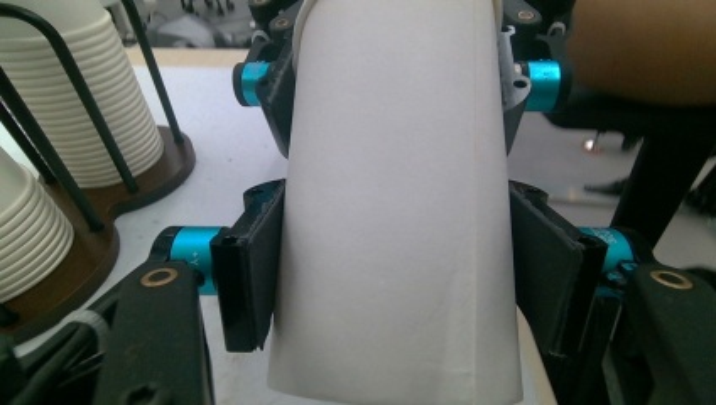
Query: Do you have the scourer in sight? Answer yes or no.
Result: No
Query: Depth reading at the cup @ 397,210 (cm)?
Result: About 8.2 cm
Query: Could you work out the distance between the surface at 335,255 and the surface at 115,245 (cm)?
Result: About 20.5 cm
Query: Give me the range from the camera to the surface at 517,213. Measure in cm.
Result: About 9.3 cm
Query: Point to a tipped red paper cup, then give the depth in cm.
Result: I can't spot any tipped red paper cup.
